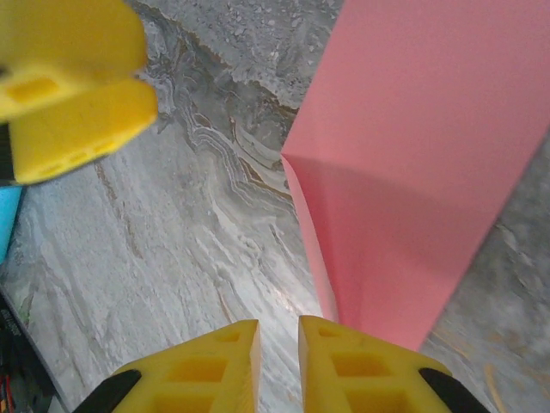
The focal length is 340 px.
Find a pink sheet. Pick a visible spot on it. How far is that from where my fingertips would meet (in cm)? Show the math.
Where the fingertips would meet: pixel (279, 334), depth ≈ 9.3 cm
Pink sheet: pixel (423, 120), depth ≈ 13.8 cm
Forward = object depth − fingertip depth = 13.8 − 9.3 = 4.5 cm
Right of the fingertips ≈ 6.0 cm
Down from the fingertips ≈ -7.1 cm
Straight-line distance = √(forward² + right² + down²) = √(4.5² + 6.0² + (-7.1)²) = 10.3 cm
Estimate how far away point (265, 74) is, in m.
0.182
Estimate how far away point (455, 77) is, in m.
0.132
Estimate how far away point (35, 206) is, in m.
0.336
